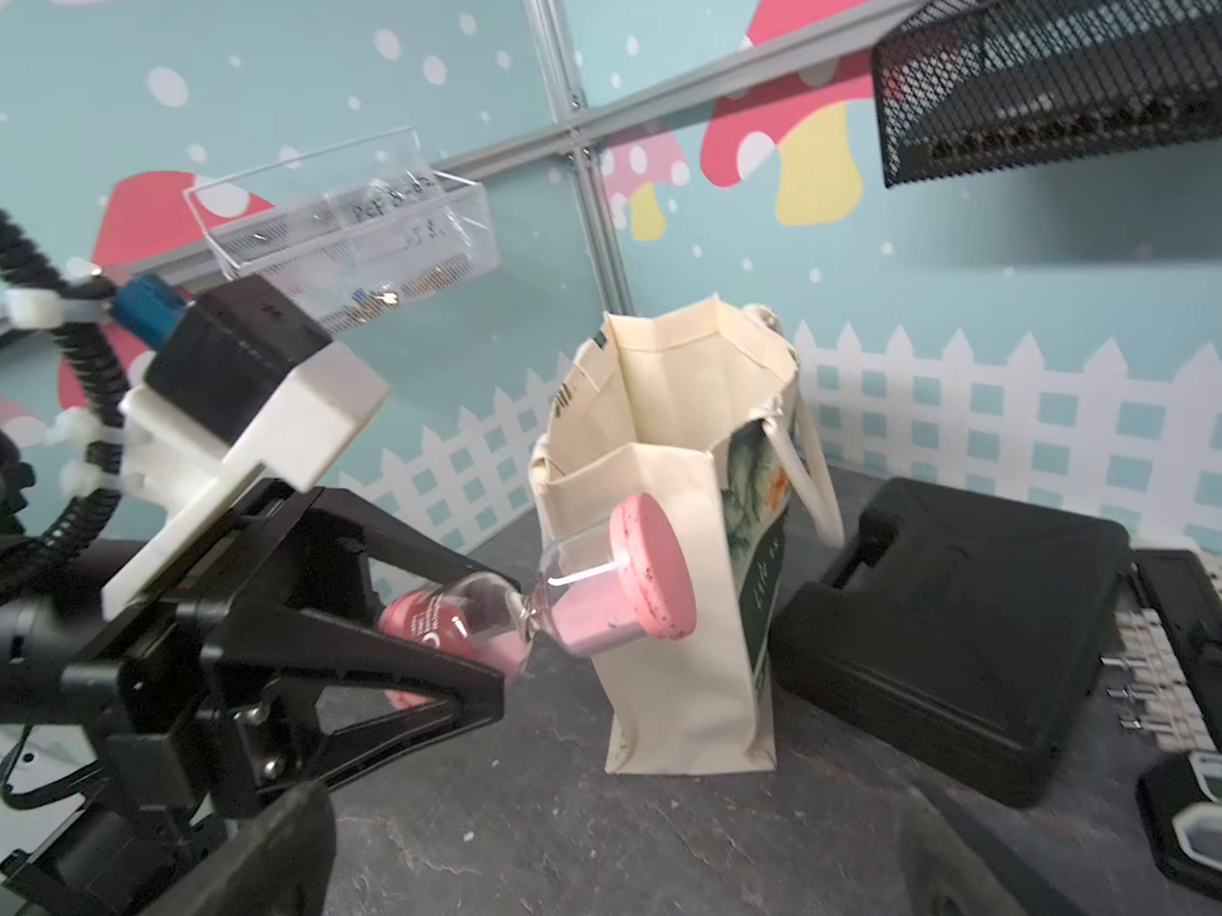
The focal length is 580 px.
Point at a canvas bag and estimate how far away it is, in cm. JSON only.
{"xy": [678, 405], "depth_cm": 55.9}
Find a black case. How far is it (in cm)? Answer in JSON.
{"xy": [948, 638], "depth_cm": 40.8}
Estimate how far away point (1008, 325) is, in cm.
54.7
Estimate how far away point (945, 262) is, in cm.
56.3
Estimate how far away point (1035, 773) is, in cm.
34.3
